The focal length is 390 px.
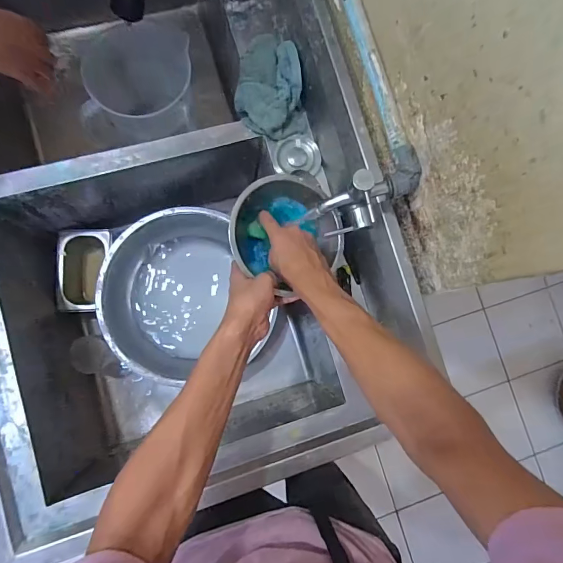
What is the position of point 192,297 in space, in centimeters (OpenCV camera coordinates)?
(-23.5, 4.2, 102.1)

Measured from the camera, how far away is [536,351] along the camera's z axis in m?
1.66

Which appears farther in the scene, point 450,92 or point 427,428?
point 450,92

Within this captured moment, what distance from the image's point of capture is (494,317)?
1.65 meters

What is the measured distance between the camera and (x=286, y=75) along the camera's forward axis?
0.66 m

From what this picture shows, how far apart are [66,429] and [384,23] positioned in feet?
2.75

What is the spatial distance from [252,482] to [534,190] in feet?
1.81

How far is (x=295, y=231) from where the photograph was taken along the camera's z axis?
22.25 inches

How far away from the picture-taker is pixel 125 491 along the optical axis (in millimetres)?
352

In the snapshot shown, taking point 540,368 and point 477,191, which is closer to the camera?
point 477,191

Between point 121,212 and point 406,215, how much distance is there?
2.041 ft

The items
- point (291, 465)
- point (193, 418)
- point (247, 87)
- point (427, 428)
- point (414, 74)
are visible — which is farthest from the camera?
point (247, 87)

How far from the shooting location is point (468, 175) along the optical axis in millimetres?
420

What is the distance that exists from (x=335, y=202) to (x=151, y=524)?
400mm

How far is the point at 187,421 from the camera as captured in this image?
40.2 centimetres

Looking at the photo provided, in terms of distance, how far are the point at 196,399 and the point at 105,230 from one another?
60.8cm

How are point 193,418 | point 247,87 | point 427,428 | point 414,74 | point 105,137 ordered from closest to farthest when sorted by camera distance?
point 427,428 < point 193,418 < point 414,74 < point 247,87 < point 105,137

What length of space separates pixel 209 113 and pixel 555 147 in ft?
3.09

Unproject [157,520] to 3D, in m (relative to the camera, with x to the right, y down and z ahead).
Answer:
(-0.113, 0.218, 0.353)

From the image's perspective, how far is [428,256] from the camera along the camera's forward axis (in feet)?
1.79

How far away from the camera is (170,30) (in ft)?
2.73

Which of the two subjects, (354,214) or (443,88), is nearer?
(443,88)

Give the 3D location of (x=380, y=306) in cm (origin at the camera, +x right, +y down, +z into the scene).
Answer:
(16.3, 4.1, 63.6)
